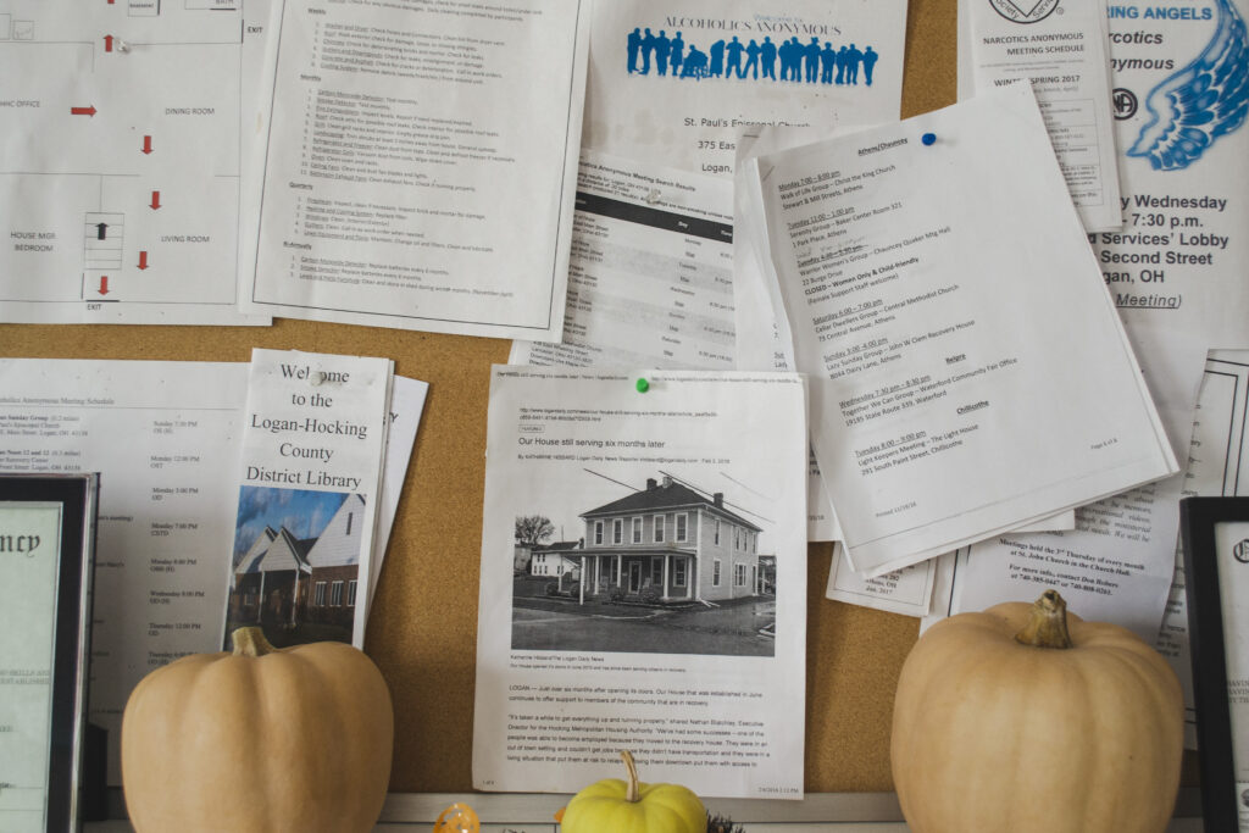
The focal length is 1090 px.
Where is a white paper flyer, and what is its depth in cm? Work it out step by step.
Location: (642, 579)
Endpoints: (645, 771), (649, 373)
Apparent size = √((649 - 645)² + (771 - 373)²) = 398 px
True size ≈ 26.5 cm
Distance from the camera = focal length · true size / apparent size = 1090 · 26.5 / 398 = 72.6 cm
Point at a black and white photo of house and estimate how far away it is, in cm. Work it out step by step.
Location: (647, 576)
Endpoints: (515, 578), (775, 571)
Apparent size = √((775 - 515)² + (578 - 571)²) = 260 px
True size ≈ 17.3 cm
Distance from the camera = focal length · true size / apparent size = 1090 · 17.3 / 260 = 72.5 cm
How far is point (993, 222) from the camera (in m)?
0.733
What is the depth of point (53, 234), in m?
0.728
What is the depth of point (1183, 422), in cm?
73.6
